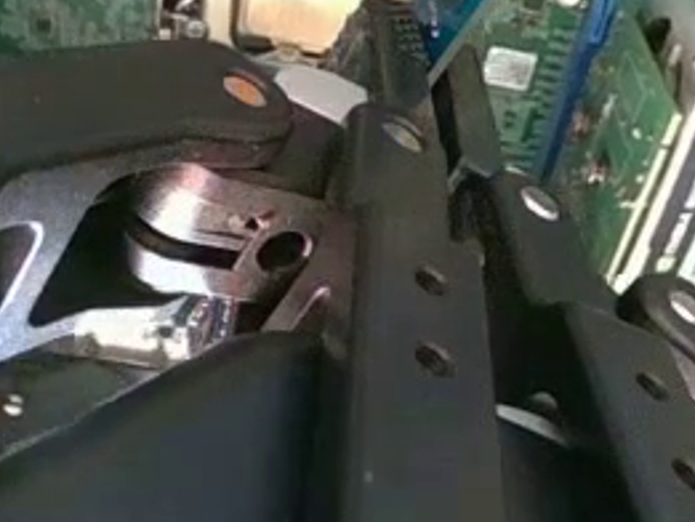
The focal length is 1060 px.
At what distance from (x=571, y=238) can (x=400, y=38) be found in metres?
0.045

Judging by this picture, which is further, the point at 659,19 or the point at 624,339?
the point at 659,19

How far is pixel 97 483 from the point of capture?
0.072 meters

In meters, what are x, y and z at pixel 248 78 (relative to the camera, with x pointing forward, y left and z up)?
(0.120, 0.011, 0.021)

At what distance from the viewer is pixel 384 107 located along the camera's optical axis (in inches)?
5.12

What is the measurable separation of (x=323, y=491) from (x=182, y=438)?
1.1 cm

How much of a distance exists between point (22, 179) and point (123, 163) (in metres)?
0.013

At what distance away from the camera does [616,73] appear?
244 mm

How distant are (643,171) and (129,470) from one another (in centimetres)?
16.6

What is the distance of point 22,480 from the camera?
7.0cm

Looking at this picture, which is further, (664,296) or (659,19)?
(659,19)

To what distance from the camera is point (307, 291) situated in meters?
0.105

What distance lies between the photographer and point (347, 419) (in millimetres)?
79

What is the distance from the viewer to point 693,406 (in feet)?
0.327

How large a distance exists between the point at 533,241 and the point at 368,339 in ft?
0.135

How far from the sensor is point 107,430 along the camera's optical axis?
0.077 meters

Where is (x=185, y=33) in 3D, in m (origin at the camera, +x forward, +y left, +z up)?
(0.276, 0.043, 0.061)

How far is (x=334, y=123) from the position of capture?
13.0 cm

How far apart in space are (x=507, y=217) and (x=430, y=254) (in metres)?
0.025

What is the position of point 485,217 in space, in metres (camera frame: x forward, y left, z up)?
(0.127, -0.017, 0.005)
